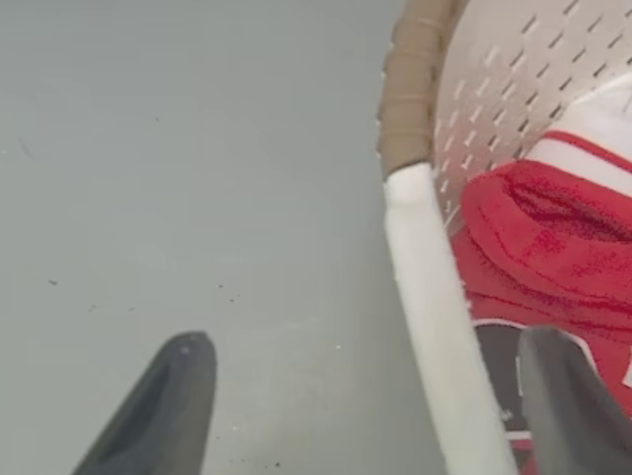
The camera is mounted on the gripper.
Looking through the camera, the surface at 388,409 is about 29.4 centimeters away.
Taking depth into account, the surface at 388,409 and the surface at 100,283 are 12.6 centimeters apart.
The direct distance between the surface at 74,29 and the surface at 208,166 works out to 8.6 centimeters.
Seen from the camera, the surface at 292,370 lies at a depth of 30.4 centimeters.
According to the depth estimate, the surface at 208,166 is 32.8 centimeters from the camera.
